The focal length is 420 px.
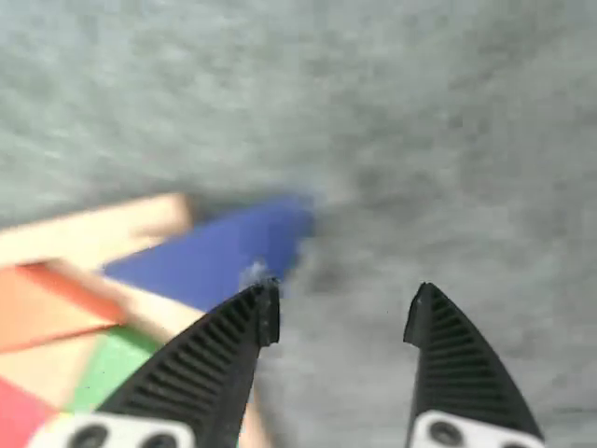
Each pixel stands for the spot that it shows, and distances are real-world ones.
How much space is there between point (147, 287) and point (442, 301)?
8.6cm

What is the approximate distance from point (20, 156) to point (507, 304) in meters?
0.165

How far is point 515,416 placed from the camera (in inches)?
3.09

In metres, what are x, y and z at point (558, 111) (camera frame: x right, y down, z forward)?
(0.074, -0.033, 0.125)

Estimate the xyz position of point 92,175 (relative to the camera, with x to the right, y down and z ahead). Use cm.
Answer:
(-6.9, -1.6, 13.5)

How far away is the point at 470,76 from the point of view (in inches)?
4.87

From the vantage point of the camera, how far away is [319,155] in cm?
13.0

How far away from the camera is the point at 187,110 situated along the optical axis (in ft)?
0.424

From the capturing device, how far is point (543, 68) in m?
0.122

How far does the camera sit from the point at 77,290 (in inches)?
5.56

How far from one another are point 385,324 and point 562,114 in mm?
84

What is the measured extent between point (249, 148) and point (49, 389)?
0.109 metres

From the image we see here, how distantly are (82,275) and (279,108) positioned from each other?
0.087m

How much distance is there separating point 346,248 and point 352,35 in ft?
0.210

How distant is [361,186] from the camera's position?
0.432ft

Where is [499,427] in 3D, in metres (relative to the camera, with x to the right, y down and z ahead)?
(0.034, 0.037, 0.076)

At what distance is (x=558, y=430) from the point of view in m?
0.147

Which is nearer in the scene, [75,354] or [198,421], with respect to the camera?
[198,421]

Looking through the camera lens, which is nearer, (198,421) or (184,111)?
(198,421)

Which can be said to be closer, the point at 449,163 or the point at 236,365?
the point at 236,365

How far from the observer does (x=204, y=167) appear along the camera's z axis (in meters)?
0.133
